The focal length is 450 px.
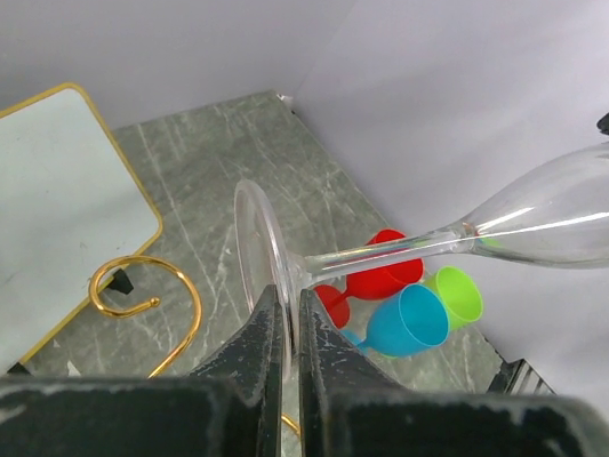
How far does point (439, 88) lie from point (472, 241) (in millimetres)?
665

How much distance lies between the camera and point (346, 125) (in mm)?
910

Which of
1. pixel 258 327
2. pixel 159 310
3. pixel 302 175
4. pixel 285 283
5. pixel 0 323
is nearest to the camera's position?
pixel 258 327

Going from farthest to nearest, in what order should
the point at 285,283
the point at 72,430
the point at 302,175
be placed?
the point at 302,175 > the point at 285,283 > the point at 72,430

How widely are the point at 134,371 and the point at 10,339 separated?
0.436ft

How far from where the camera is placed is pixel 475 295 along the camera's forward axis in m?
0.634

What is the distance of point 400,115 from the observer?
0.831m

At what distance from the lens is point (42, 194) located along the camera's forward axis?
0.465m

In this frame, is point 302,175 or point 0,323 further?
point 302,175

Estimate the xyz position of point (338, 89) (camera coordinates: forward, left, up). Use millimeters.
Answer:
(891, -67, 274)

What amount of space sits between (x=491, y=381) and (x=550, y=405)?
87.1cm

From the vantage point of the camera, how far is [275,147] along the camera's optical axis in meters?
0.837

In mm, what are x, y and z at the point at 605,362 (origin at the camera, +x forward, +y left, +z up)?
(770, -523, -233)

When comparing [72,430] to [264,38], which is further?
[264,38]

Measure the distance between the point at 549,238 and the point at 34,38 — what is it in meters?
0.516

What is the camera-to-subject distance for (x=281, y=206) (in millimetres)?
763

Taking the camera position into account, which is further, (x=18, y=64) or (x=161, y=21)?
(x=161, y=21)

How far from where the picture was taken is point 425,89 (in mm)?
784

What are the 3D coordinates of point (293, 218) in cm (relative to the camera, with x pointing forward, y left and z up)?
(76.2, 2.0, 1.6)

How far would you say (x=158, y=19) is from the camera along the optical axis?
562mm

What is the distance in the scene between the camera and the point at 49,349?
47.3 cm

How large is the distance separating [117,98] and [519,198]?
592mm

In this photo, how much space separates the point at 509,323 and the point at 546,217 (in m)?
0.770
